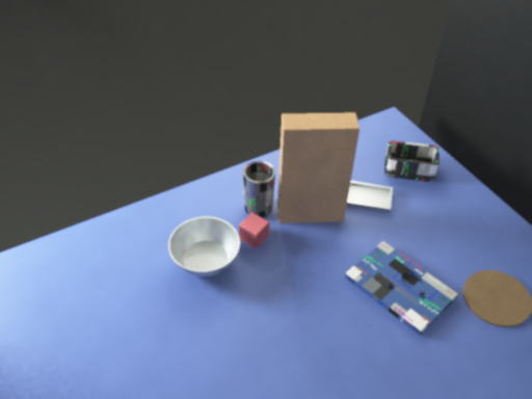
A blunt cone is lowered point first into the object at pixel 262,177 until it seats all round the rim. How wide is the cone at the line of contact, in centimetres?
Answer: 4 cm
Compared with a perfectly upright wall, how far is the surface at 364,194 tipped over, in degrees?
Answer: 90°
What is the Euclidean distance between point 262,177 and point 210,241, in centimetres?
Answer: 14 cm
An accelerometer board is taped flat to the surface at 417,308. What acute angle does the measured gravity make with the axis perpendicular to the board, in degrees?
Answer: 0°
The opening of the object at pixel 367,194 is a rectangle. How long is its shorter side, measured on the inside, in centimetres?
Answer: 5 cm
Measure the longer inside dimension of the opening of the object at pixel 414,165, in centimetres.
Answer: 8 cm
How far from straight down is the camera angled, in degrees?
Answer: 44°
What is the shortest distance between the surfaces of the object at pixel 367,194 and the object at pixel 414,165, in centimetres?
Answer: 4 cm
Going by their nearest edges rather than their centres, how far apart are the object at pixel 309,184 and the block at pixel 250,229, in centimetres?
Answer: 3 cm
